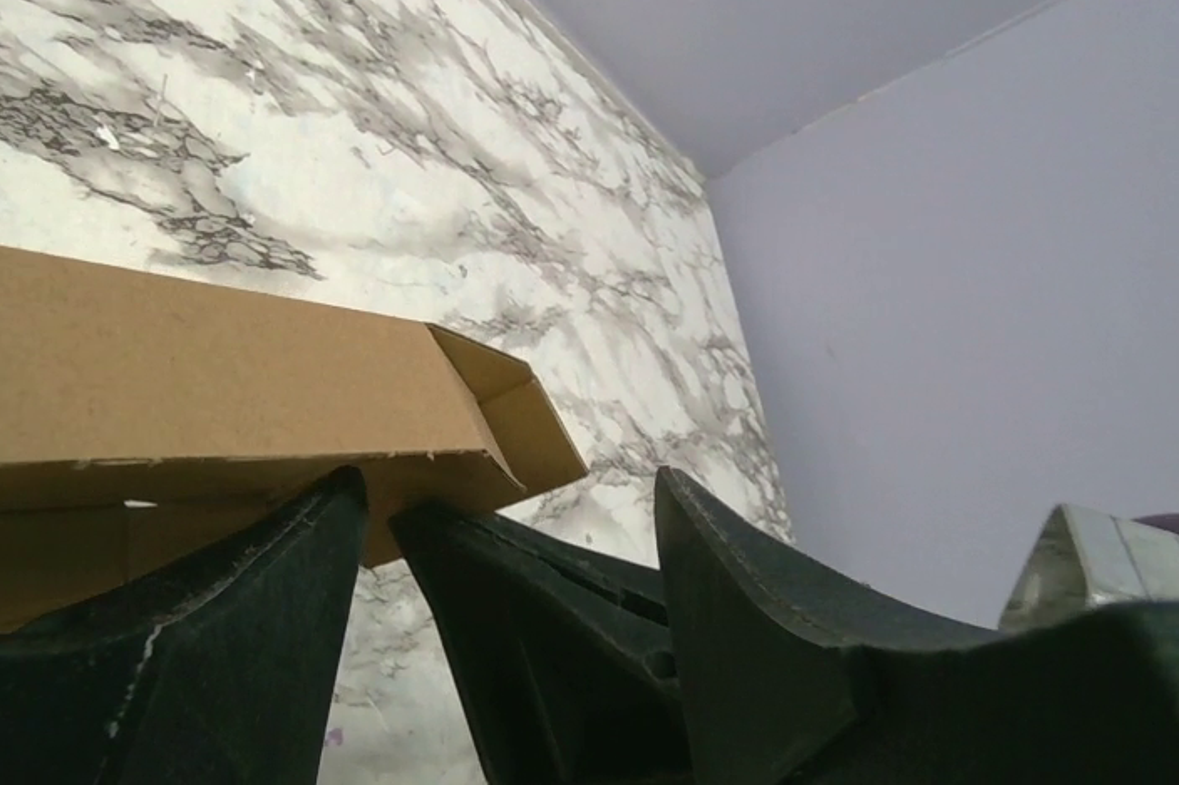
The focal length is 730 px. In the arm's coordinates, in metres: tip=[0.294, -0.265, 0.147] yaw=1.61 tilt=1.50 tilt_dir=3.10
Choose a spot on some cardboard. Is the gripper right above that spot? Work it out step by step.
Cardboard: pixel (54, 387)
Going straight down, the gripper lands at: (166, 605)
Offset right in the picture ≈ -0.082 m
Offset up in the picture ≈ -0.020 m (measured in the arm's xy plane; from this camera angle, the point appears above the landing spot)
Picture right, in the arm's axes = (cos(yaw), sin(yaw)) = (cos(1.61), sin(1.61)) = (-0.039, 0.999)
Picture up, in the arm's axes = (-sin(yaw), cos(yaw)) = (-0.999, -0.039)
Move = offset right · picture right + offset up · picture up = -0.082 · (-0.039, 0.999) + (-0.020) · (-0.999, -0.039) = (0.023, -0.081) m
Goal = tip + move = (0.294, -0.265) + (0.023, -0.081) = (0.317, -0.346) m
Distance to move = √(0.023² + (-0.081)²) = 0.084 m
Lined up (within 0.02 m)? 0.084 ≥ 0.02, so no
